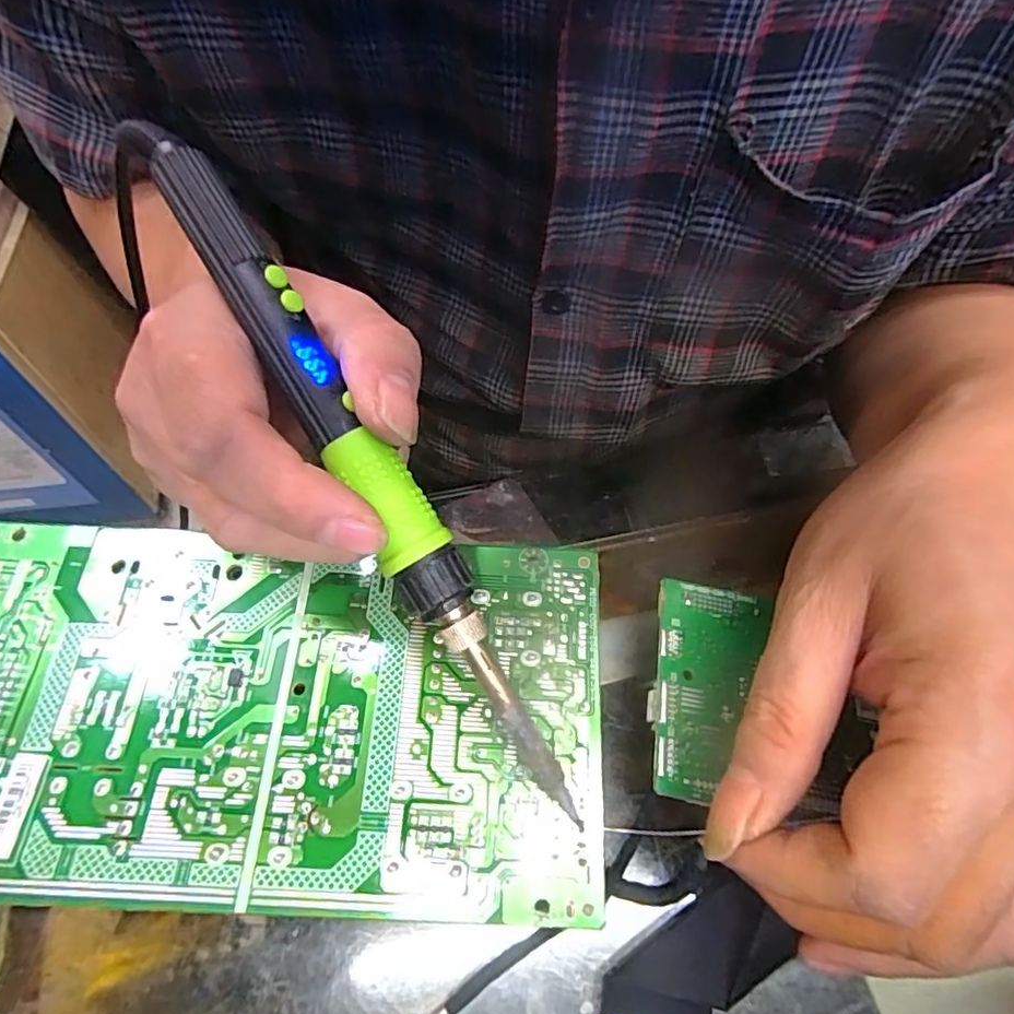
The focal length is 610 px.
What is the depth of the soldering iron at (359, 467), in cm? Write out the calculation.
Edge pixels: (118, 132), (582, 828)
Physical size across the line of sight: about 24.4 cm
Size in the image = sqrt((582 - 118)^2 + (828 - 132)^2) = 836 px
Distance from the camera = focal length * physical size / size in the image = 610 * 24.4 / 836 = 17.8 cm
